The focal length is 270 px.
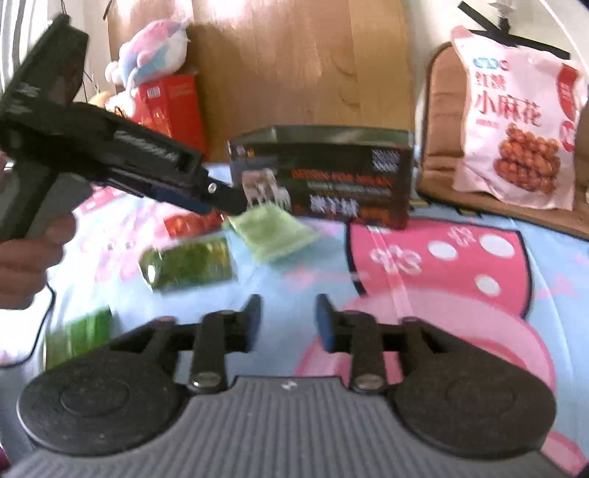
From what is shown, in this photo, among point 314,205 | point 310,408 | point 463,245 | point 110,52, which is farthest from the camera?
point 110,52

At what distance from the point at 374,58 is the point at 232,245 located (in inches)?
13.55

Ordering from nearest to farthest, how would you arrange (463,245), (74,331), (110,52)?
(74,331) → (463,245) → (110,52)

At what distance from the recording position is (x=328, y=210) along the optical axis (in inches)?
10.82

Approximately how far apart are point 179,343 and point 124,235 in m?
0.276

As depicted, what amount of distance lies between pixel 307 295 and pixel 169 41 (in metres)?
0.495

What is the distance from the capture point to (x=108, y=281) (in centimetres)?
22.5

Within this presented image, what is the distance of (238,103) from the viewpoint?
481 millimetres

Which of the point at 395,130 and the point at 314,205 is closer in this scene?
the point at 314,205

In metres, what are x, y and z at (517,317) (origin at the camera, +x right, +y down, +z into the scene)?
(0.165, 0.058, 0.139)

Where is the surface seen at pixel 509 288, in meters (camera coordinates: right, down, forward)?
(0.177, 0.041, 0.163)

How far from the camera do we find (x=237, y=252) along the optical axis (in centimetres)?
24.7

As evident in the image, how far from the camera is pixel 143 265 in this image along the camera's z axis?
0.221m

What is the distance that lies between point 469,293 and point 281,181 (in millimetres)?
207

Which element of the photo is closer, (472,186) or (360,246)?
(360,246)

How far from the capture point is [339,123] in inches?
17.04

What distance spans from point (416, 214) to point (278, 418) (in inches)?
10.94

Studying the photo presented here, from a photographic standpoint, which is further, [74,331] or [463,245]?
[463,245]

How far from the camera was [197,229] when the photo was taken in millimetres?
279

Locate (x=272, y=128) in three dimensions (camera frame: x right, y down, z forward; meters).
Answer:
(-0.020, -0.154, 0.372)

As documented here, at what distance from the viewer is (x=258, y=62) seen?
417mm

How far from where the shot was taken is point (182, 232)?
28.0 centimetres

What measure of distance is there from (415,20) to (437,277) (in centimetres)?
37.8
